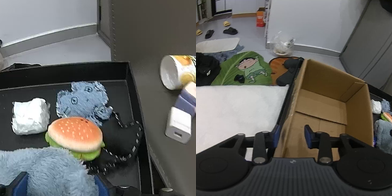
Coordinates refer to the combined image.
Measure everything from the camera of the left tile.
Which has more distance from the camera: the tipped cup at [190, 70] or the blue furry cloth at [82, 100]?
The tipped cup.
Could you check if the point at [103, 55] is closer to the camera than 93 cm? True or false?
False.
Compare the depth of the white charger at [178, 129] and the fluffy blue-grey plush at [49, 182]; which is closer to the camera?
The fluffy blue-grey plush.
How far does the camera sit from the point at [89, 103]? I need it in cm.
Roughly 23.3 cm.
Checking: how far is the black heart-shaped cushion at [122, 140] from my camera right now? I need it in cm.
Roughly 19.2 cm.
